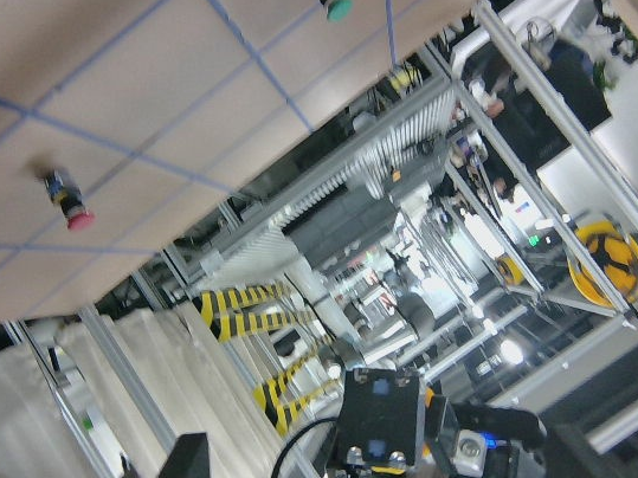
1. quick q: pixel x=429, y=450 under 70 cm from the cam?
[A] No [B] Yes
[B]
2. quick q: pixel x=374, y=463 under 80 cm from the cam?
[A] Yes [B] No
[A]
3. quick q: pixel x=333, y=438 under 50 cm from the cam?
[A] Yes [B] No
[A]
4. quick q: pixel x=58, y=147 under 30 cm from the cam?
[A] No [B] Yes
[A]
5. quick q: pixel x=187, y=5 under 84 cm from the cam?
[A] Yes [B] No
[A]
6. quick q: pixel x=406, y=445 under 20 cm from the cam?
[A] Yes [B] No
[B]
